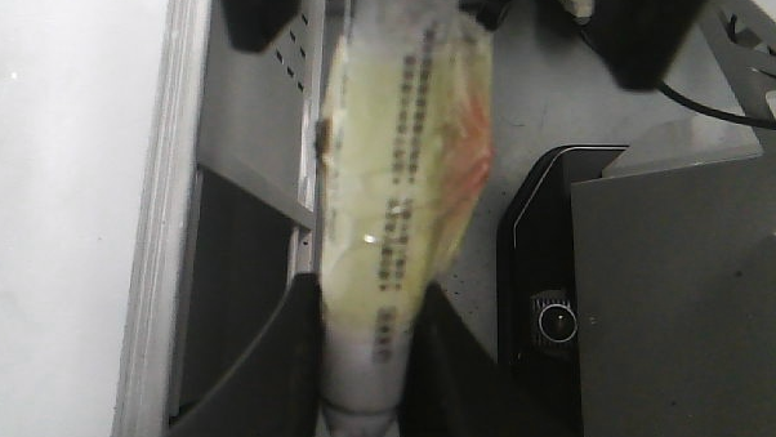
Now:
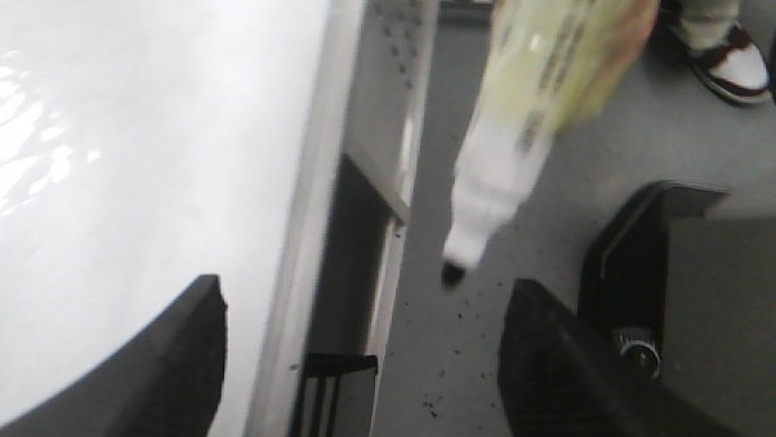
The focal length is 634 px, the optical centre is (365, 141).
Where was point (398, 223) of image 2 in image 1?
[303, 231]
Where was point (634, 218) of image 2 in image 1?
[540, 187]
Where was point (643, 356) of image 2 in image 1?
[560, 317]
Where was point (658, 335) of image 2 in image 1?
[572, 295]
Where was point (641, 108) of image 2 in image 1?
[536, 78]
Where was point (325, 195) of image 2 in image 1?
[177, 245]
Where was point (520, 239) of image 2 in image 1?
hidden
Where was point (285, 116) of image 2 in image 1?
[119, 165]
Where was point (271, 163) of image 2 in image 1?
[107, 220]
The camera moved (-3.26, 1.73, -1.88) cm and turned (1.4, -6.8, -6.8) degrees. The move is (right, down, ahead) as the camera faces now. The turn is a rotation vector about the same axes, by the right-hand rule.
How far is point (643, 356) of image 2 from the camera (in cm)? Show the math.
Match in image 1: (560, 317)
Lens distortion: small
With the camera's turn undone = (560, 317) rotated by (-1.4, 6.8, 6.8) degrees = (623, 370)
Shift in x = 623 - 643 = -20 px
Pixels from centre = 623 - 365 = 258 px
Depth = (focal length * move right - pixels from centre * move ahead) / shift = (634 * (-3.26) - 258 * (-1.88)) / (-20) = (-2066.84 - (-485.04)) / (-20) = -1581.8 / (-20) = 79.1 cm
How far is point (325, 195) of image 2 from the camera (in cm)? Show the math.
Match in image 1: (177, 245)
Lens distortion: small
With the camera's turn undone = (177, 245) rotated by (-1.4, 6.8, 6.8) degrees = (244, 240)
Shift in x = 244 - 325 = -81 px
Pixels from centre = 244 - 365 = -121 px
Depth = (focal length * move right - pixels from centre * move ahead) / shift = (634 * (-3.26) - (-121) * (-1.88)) / (-81) = (-2066.84 - 227.48) / (-81) = -2294.32 / (-81) = 28.3 cm
